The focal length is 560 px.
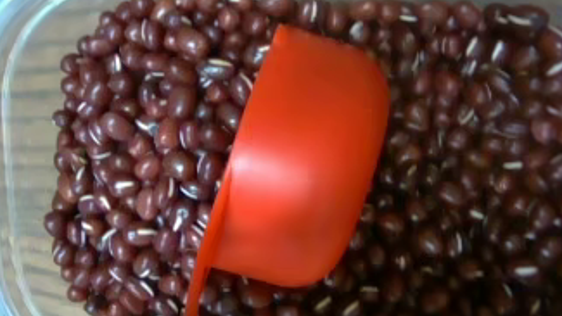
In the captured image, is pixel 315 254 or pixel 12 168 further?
pixel 12 168

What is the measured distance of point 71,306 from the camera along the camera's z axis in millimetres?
208

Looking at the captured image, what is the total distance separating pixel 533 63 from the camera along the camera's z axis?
14.2cm

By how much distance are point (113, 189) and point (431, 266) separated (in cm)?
8.2

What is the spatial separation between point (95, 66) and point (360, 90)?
64mm

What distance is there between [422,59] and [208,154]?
60 millimetres

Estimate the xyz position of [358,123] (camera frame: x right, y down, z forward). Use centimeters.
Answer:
(1.6, -0.7, 12.5)

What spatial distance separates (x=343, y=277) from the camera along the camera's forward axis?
145mm

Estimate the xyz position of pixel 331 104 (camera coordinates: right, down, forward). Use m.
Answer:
(0.010, -0.011, 0.123)

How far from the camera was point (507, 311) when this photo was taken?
14.6 cm

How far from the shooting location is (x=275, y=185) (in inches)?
4.59

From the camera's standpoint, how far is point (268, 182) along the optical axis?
0.116 m

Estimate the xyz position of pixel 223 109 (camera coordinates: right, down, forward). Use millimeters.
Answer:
(-14, -12, 133)

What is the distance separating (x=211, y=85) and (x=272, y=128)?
2.5 centimetres

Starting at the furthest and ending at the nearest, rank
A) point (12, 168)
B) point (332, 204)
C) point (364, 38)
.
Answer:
point (12, 168), point (364, 38), point (332, 204)

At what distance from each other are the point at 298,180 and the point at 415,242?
4.6cm

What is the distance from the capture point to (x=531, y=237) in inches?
5.84

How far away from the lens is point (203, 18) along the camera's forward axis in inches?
5.34

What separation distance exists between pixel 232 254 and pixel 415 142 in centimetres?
5.7

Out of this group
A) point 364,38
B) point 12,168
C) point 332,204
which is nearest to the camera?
point 332,204

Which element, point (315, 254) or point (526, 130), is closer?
point (315, 254)

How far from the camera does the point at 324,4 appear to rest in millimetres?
141
